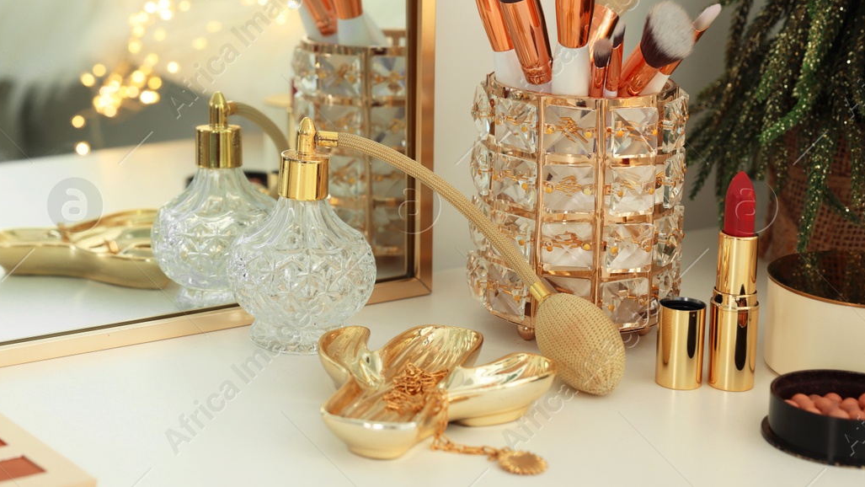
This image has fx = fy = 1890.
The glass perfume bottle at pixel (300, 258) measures 7 cm across.
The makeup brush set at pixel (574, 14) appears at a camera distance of 95 cm.
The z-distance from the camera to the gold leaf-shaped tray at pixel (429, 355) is 92 cm.
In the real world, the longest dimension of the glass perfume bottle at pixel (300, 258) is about 11 cm.
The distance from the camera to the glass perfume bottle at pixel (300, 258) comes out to 93 cm.
